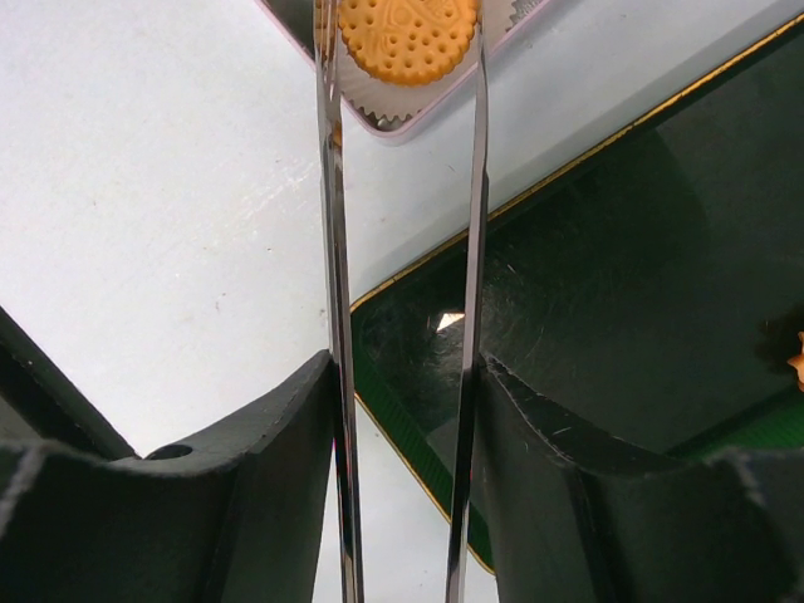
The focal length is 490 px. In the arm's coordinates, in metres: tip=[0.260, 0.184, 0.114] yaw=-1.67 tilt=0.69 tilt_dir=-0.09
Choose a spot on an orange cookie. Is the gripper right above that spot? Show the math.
Orange cookie: pixel (406, 43)
Going straight down, the gripper lands at: (407, 301)
Offset right in the image: about 0.001 m
Offset up in the image: about 0.103 m
Image right, in the arm's axes = (cos(yaw), sin(yaw)) = (cos(-1.67), sin(-1.67)) = (-0.099, -0.995)
Image up, in the arm's axes = (-sin(yaw), cos(yaw)) = (0.995, -0.099)
Move = offset right * image right + offset up * image up = 0.001 * (-0.099, -0.995) + 0.103 * (0.995, -0.099) = (0.102, -0.011) m
New position = tip + move = (0.260, 0.184) + (0.102, -0.011) = (0.362, 0.173) m
Length of the move = sqrt(0.102^2 + (-0.011)^2) = 0.103 m
Lined up (within 0.02 m)? 0.103 >= 0.02, so no
